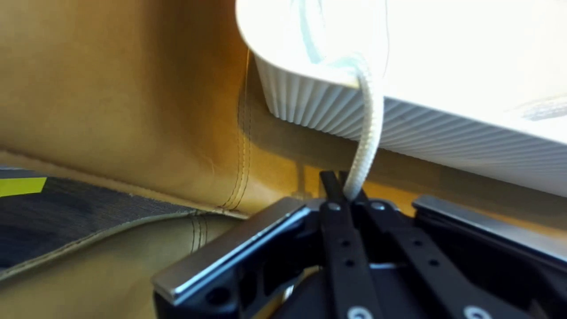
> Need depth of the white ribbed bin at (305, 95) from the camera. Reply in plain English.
Along the camera's viewing axis, the white ribbed bin at (305, 95) is 161 millimetres out.
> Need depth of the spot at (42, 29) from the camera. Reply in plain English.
Along the camera's viewing axis, the spot at (42, 29) is 91 millimetres out.
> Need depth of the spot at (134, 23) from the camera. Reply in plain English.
Along the camera's viewing axis, the spot at (134, 23) is 132 millimetres out.
